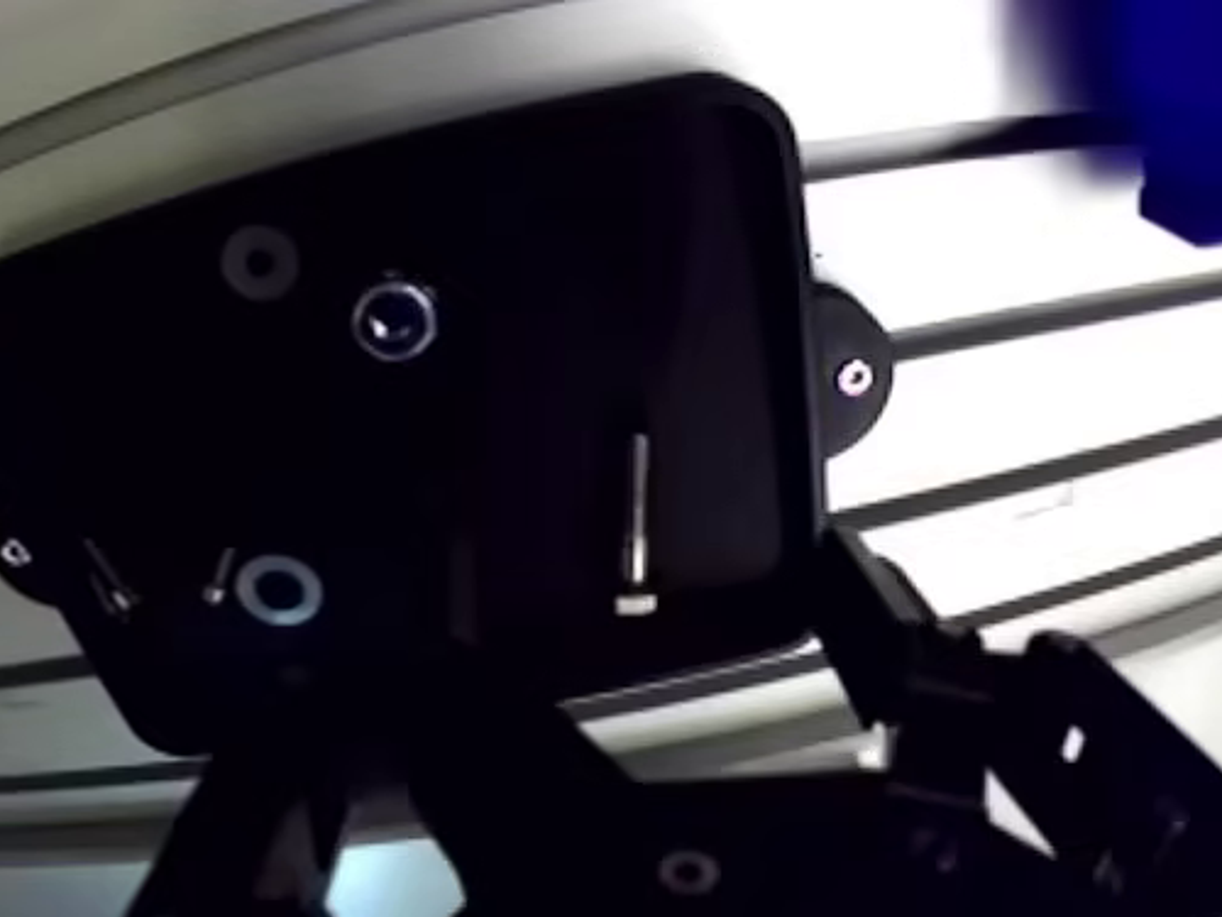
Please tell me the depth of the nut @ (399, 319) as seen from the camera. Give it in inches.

7.9 in

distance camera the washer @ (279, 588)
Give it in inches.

9.5 in

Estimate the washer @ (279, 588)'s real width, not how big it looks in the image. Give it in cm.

2.4 cm

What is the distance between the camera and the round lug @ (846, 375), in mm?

211 mm

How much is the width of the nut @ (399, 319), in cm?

1.8 cm

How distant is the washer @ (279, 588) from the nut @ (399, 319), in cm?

8.4 cm

